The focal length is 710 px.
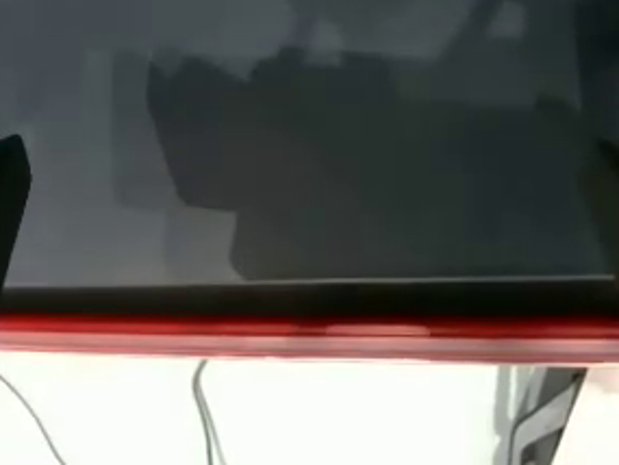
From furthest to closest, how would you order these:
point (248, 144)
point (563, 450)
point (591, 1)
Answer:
point (563, 450) → point (248, 144) → point (591, 1)

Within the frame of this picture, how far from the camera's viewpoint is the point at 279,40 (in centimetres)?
15.2

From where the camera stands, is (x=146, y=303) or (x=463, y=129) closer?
(x=463, y=129)

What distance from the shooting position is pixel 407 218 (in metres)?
0.153

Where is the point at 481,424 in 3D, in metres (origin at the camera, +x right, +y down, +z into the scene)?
(0.243, 0.274, 1.045)

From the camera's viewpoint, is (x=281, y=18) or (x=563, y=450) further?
(x=563, y=450)

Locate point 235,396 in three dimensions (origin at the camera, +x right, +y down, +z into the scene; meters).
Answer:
(-0.117, 0.254, 1.106)

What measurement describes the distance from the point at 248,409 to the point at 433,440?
28.0 cm

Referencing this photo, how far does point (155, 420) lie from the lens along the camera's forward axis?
1142 millimetres

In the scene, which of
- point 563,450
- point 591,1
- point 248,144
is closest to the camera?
point 591,1

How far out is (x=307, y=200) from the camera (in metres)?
0.157

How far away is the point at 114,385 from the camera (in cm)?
113.1

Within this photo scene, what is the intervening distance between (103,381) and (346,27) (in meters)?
1.082

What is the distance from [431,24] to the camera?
14.4 cm

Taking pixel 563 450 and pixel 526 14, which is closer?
pixel 526 14

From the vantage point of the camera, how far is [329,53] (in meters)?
0.150

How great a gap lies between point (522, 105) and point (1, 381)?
1226mm

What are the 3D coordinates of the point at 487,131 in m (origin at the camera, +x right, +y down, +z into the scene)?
(0.036, -0.021, 0.146)

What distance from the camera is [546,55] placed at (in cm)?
14.1

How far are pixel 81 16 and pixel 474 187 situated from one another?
0.323ft

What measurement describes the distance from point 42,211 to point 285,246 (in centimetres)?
6.4

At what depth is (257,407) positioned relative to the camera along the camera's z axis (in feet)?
3.625
